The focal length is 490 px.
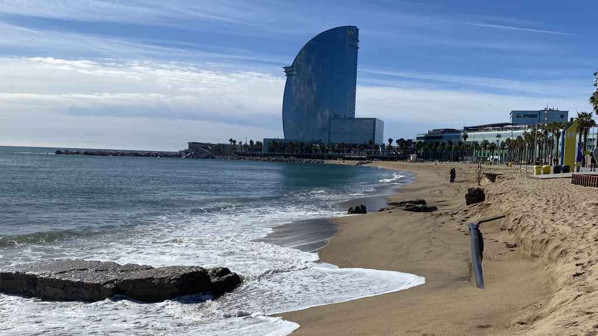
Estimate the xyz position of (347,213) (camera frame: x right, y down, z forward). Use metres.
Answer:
(2.20, 2.07, 22.58)

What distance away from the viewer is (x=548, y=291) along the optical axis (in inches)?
274

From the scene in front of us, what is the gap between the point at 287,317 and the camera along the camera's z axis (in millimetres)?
7570

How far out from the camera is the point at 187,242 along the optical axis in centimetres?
1458

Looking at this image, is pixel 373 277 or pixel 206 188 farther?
pixel 206 188

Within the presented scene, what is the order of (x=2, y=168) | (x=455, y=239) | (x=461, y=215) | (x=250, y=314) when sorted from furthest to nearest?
(x=2, y=168) > (x=461, y=215) > (x=455, y=239) > (x=250, y=314)

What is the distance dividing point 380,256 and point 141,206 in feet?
57.8

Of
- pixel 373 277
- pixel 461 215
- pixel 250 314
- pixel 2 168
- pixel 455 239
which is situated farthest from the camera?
pixel 2 168

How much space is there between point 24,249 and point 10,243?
1269 mm

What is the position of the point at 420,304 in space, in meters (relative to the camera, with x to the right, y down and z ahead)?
(1.81, 2.03, 7.35)

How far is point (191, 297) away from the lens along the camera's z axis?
8.83 metres

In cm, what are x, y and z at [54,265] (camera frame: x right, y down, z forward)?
(-480, 190, 968)

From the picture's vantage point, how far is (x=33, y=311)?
815 cm

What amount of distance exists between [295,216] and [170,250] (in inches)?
354

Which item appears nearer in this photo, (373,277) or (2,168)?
(373,277)

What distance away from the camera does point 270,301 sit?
8547 millimetres

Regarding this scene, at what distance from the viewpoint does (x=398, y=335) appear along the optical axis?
19.1 ft

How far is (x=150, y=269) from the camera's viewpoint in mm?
9422

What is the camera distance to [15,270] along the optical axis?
9.26 m

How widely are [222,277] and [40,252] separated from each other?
6.57 meters

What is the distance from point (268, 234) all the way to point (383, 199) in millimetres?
15305

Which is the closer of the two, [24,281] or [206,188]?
[24,281]

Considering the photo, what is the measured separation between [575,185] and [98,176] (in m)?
50.8
